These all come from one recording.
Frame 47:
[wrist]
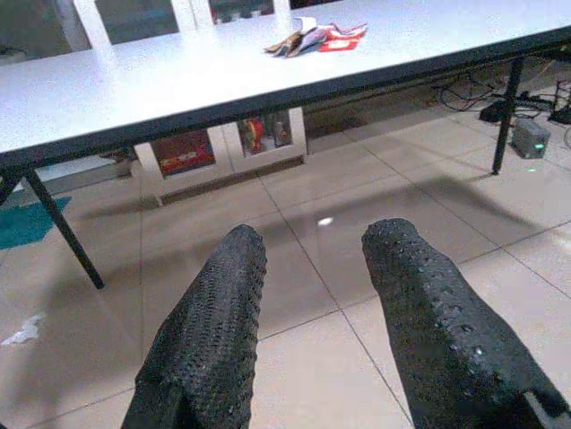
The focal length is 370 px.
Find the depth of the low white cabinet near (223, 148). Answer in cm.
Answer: 140.5 centimetres
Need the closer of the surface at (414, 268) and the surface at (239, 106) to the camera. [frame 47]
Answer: the surface at (414, 268)
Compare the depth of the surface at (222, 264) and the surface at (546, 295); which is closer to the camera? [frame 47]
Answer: the surface at (222, 264)
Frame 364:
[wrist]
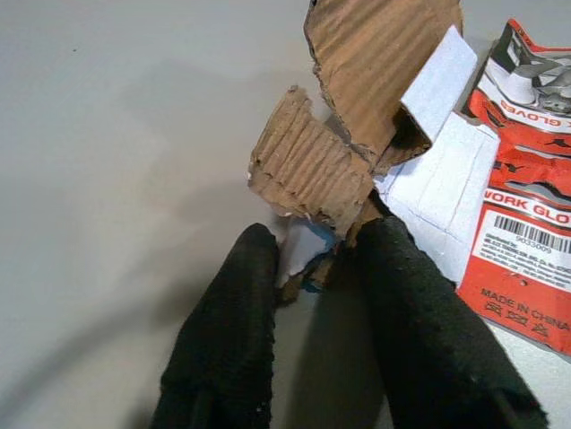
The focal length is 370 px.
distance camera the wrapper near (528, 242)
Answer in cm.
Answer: 10.9 centimetres
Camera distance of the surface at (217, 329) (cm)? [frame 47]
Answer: 6.2 centimetres
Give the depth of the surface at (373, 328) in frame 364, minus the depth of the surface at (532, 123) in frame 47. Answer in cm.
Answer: -130.7 centimetres
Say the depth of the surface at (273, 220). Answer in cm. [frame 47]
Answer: 128.0 centimetres
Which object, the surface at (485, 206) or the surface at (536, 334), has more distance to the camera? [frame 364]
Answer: the surface at (485, 206)
